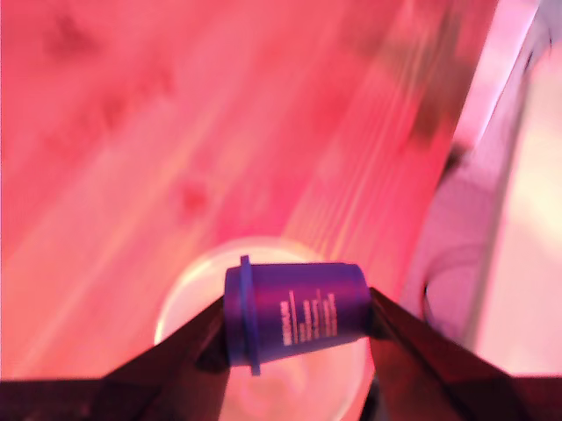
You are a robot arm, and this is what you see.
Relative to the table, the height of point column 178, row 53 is 0.0 centimeters.
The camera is 24.1 centimeters above the table.
